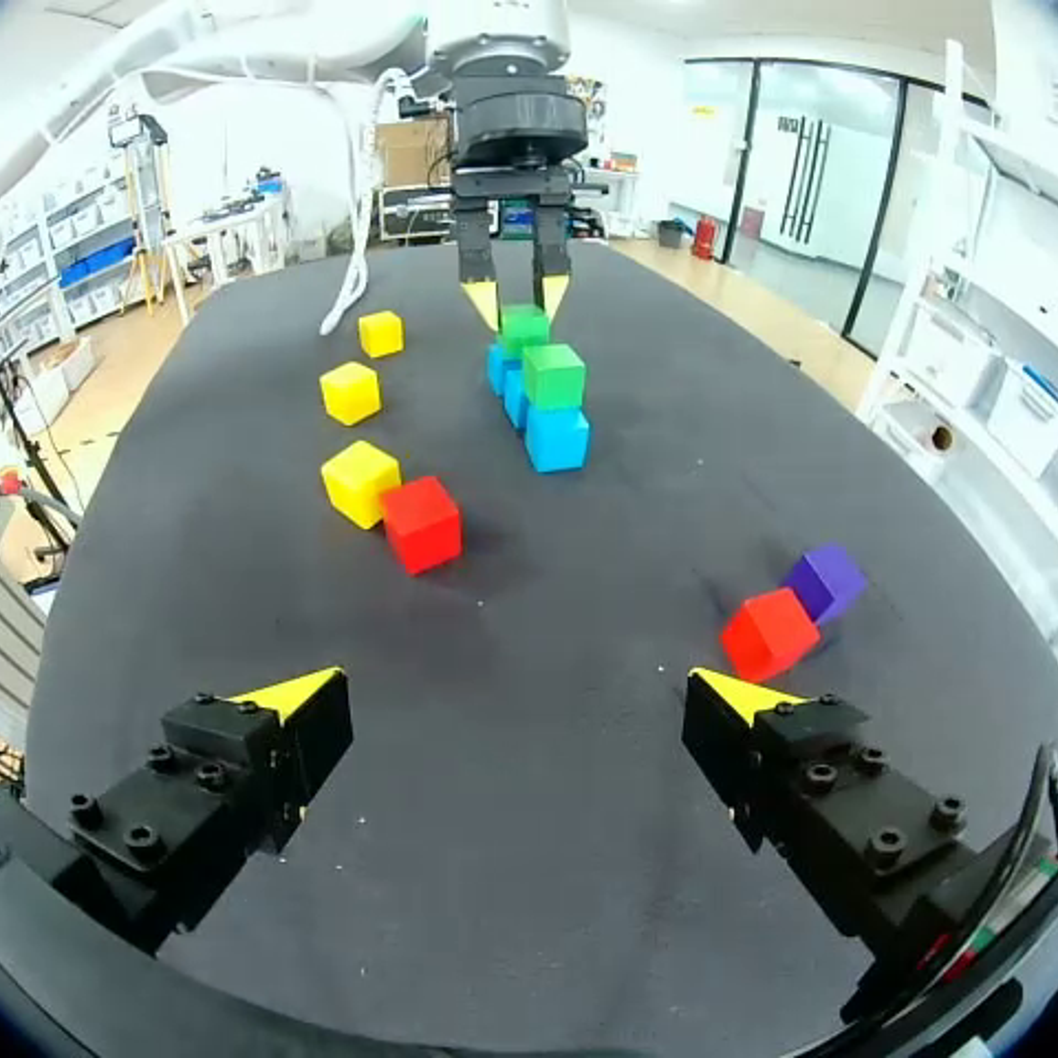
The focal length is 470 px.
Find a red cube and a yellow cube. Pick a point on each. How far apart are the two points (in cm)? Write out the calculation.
Red cube: pixel (419, 512), depth ≈ 20.6 cm
Yellow cube: pixel (360, 472), depth ≈ 22.2 cm
Offset across the image ≈ 4.1 cm
Depth offset = 22.2 - 20.6 = 1.6 cm
Straight-line distance = sqrt(offset across the image^2 + depth offset^2) = sqrt(4.1^2 + 1.6^2) = 4.4 cm
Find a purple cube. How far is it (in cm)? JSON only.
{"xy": [825, 578], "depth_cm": 19.4}
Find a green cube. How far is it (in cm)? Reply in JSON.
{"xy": [556, 373], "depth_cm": 25.0}
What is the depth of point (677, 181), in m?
3.30
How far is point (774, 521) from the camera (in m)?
0.26
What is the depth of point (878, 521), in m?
0.26
